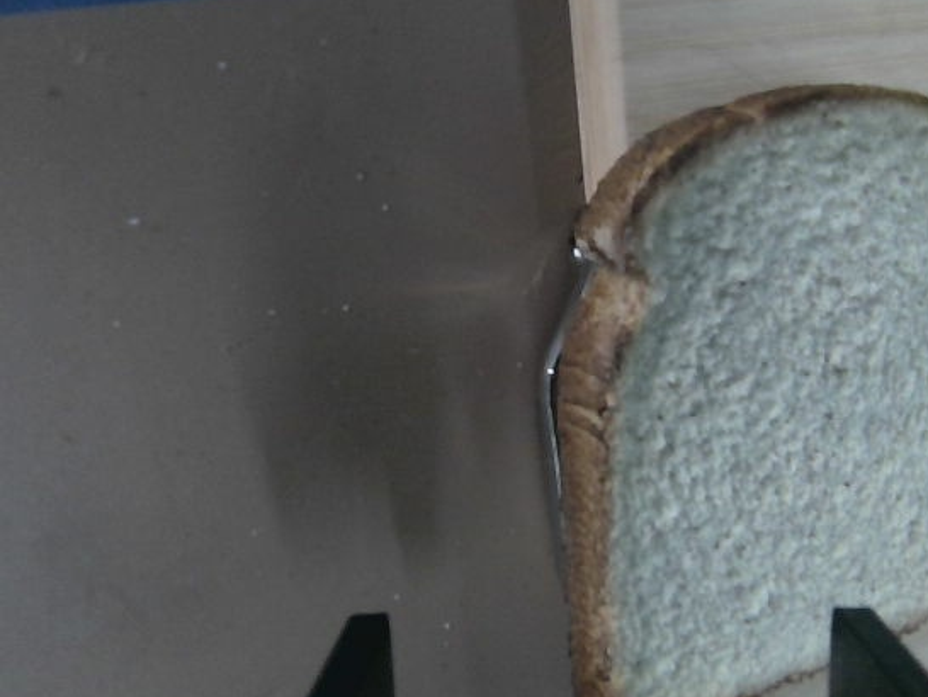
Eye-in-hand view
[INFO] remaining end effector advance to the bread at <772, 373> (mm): 9
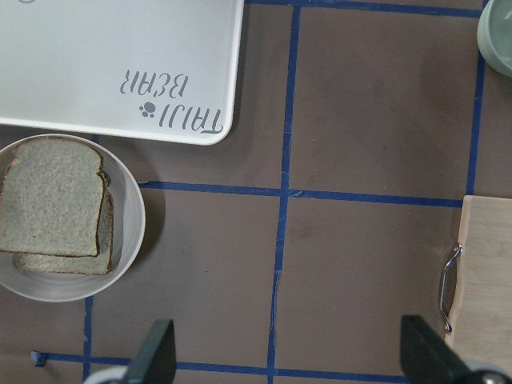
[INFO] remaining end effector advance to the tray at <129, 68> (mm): 325
